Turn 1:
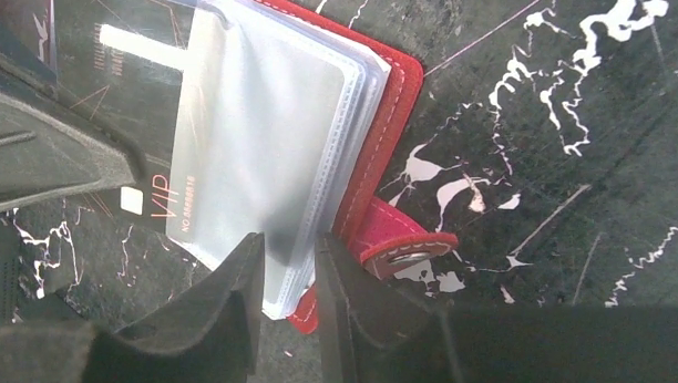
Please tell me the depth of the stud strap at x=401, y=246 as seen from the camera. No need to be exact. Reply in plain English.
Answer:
The distance from the camera to the stud strap at x=401, y=246 is 14 centimeters.
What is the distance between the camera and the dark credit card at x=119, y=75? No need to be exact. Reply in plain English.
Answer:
The camera depth at the dark credit card at x=119, y=75 is 15 centimeters.
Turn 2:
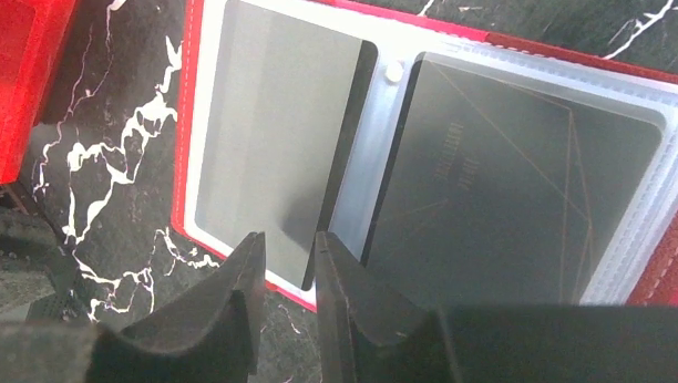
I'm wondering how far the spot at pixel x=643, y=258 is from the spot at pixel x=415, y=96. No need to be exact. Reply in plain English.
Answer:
The 3D distance between the spot at pixel x=415, y=96 and the spot at pixel x=643, y=258 comes to 6 centimeters.
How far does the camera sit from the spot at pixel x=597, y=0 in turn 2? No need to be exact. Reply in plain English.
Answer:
The picture puts the spot at pixel x=597, y=0 in turn 2 at a depth of 11 centimeters.
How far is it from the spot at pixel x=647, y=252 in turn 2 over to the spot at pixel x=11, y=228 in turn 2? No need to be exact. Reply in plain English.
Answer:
Taking depth into account, the spot at pixel x=647, y=252 in turn 2 and the spot at pixel x=11, y=228 in turn 2 are 16 centimeters apart.
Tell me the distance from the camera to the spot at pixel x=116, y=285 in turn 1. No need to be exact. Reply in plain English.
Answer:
The spot at pixel x=116, y=285 in turn 1 appears at a camera distance of 24 centimeters.
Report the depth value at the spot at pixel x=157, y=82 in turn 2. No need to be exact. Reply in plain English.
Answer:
The distance between the lens and the spot at pixel x=157, y=82 in turn 2 is 19 centimeters.
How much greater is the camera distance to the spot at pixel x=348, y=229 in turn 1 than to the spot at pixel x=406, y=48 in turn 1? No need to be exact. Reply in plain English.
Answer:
The depth of the spot at pixel x=348, y=229 in turn 1 minus the depth of the spot at pixel x=406, y=48 in turn 1 comes out to 2 centimeters.
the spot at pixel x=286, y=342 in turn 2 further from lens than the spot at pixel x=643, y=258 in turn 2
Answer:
Yes
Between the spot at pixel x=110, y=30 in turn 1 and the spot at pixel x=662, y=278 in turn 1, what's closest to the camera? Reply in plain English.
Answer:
Between the spot at pixel x=110, y=30 in turn 1 and the spot at pixel x=662, y=278 in turn 1, the one closer to the camera is the spot at pixel x=662, y=278 in turn 1.
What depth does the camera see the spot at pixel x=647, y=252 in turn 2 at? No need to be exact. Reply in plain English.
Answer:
The spot at pixel x=647, y=252 in turn 2 is at a depth of 11 centimeters.
